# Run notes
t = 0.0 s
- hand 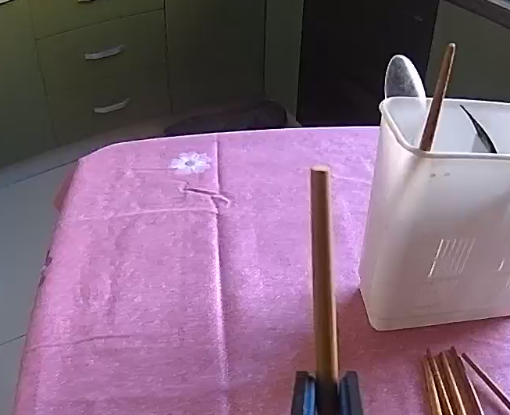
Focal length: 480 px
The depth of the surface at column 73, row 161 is 1.8 m.
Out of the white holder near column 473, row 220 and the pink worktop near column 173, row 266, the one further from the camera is the pink worktop.
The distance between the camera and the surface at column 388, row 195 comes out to 0.3 m.
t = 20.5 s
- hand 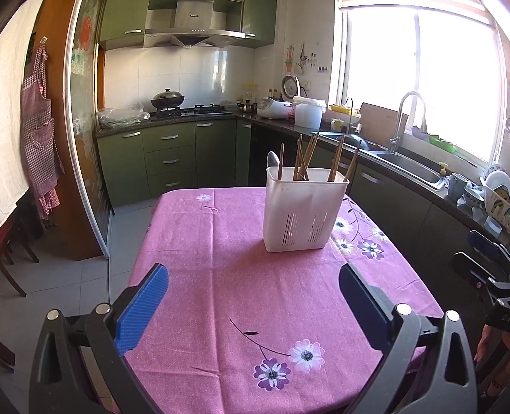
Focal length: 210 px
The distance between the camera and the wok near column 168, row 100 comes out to 1.5 m.
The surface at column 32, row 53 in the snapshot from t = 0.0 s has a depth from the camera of 1.5 m.
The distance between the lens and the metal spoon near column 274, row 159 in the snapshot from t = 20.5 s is 0.4 m.
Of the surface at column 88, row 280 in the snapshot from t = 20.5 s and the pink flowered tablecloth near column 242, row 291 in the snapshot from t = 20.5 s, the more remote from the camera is the surface at column 88, row 280 in the snapshot from t = 20.5 s.
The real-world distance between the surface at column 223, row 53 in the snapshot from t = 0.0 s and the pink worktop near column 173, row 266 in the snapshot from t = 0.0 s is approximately 1.6 m.
